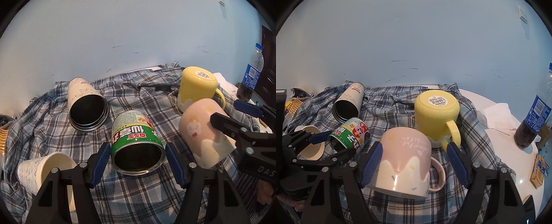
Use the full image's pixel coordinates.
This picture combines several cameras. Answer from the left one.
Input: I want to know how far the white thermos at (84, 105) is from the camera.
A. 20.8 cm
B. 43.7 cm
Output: A.
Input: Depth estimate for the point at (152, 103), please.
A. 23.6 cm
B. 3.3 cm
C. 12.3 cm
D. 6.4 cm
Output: A.
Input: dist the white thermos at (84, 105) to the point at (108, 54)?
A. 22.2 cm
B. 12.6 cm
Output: A.
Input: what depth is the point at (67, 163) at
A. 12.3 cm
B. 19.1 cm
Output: A.
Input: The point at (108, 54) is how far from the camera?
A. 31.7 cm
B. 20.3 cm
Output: A.
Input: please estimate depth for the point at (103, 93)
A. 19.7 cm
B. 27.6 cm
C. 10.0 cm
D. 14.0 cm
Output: B.
